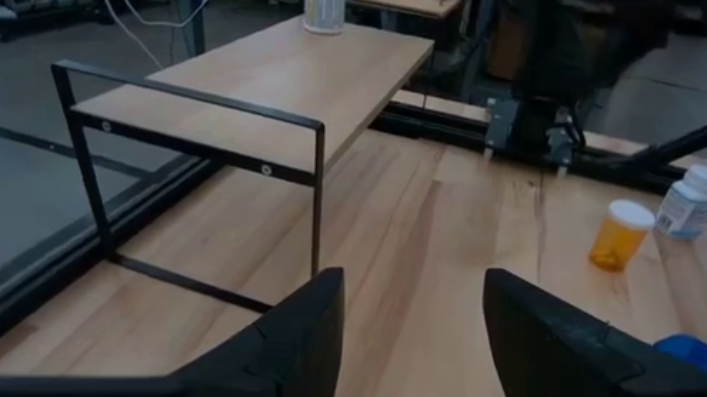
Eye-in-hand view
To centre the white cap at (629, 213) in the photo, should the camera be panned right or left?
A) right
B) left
A
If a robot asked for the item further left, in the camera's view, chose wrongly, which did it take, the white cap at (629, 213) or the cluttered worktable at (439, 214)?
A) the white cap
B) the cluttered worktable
A
